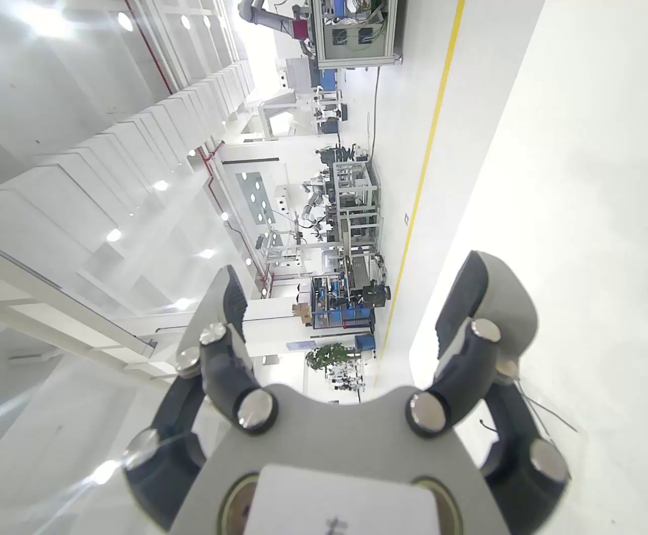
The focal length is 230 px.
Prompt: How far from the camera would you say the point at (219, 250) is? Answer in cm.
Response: The point at (219, 250) sits about 622.3 centimeters away.

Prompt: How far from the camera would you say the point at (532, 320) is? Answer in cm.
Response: The point at (532, 320) sits about 8.1 centimeters away.

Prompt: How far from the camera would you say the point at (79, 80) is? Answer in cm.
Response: The point at (79, 80) sits about 322.4 centimeters away.

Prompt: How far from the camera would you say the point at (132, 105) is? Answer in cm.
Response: The point at (132, 105) sits about 405.1 centimeters away.

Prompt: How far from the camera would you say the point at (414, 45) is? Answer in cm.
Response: The point at (414, 45) sits about 212.9 centimeters away.

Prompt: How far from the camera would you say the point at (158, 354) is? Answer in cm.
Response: The point at (158, 354) sits about 433.0 centimeters away.

